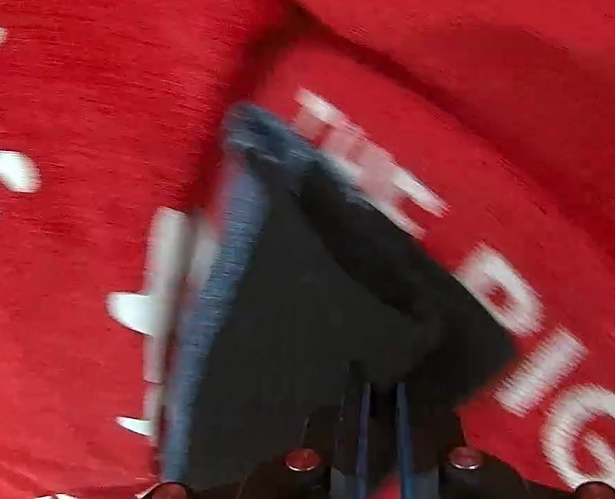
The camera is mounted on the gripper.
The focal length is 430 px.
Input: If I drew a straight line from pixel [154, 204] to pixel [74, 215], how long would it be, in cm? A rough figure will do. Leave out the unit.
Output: 6
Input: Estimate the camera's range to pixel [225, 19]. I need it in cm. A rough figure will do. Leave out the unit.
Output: 19
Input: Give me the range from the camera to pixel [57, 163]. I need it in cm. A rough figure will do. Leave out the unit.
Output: 22
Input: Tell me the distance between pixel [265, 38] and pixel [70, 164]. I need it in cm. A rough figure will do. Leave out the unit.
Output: 13
